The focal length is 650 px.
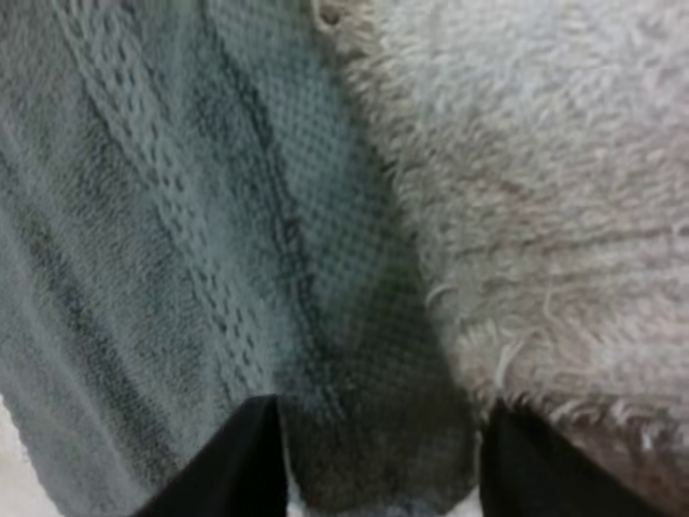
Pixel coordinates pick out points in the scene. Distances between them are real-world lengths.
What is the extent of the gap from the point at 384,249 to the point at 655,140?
1.75 inches

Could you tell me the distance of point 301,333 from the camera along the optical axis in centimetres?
12.1

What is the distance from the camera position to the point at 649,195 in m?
0.079

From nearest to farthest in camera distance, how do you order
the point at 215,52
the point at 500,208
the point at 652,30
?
the point at 652,30 → the point at 500,208 → the point at 215,52

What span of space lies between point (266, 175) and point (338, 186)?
0.051 feet

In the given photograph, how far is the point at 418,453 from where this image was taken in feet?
0.380

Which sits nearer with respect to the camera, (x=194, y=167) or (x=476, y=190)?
(x=476, y=190)

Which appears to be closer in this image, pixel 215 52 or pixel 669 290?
pixel 669 290

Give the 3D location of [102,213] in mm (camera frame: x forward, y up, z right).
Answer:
(172, 14, -65)

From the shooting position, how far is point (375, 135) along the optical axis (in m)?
0.101

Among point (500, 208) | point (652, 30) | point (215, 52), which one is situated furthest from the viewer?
point (215, 52)

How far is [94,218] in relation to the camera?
0.577ft

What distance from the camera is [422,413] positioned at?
11.3cm

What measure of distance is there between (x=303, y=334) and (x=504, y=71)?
6.0cm

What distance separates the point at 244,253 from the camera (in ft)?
0.426

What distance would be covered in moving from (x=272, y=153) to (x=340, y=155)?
0.046 ft

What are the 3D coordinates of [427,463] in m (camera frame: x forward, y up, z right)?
(0.116, -0.034, 0.013)

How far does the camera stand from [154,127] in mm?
141

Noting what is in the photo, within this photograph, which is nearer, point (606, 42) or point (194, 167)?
point (606, 42)

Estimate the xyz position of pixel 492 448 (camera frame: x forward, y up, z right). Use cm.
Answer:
(10.2, -2.8, 2.2)

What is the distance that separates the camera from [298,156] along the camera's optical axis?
4.32 inches
